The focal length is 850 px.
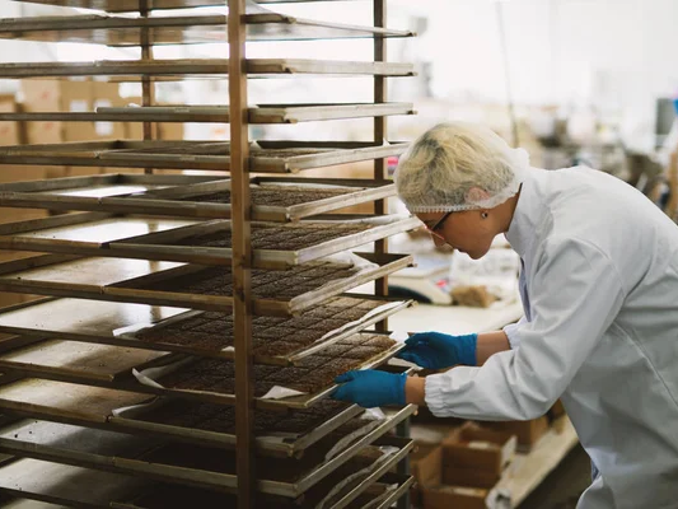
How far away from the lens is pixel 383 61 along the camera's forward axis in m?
2.20

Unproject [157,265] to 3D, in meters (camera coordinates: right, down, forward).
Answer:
(-0.52, 0.03, 2.44)

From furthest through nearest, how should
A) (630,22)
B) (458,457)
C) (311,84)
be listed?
(630,22) → (311,84) → (458,457)

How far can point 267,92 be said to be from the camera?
21.5 ft

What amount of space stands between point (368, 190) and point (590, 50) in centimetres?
1148

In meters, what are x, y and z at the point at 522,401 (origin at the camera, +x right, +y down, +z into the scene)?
(0.40, 0.32, 1.85)

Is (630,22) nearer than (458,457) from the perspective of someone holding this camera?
No

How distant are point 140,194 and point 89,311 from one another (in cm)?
54

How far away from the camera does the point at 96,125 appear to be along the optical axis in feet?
11.5

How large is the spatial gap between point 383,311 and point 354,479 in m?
0.41

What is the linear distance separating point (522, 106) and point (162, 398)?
8329 mm

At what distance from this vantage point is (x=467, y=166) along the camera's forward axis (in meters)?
1.93

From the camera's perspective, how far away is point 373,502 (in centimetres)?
210

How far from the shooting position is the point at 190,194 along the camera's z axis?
2.07 m

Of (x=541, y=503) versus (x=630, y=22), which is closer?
(x=541, y=503)

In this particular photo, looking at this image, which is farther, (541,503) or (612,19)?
(612,19)

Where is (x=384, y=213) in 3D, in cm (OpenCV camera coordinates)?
(13, -11, 234)

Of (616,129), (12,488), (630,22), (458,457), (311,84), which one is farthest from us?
(630,22)

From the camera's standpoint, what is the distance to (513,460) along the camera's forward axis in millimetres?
4016

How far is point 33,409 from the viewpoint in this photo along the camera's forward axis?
6.35 feet

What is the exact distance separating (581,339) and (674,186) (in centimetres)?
619

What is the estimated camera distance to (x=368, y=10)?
21.3ft

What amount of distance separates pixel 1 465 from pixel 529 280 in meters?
1.45
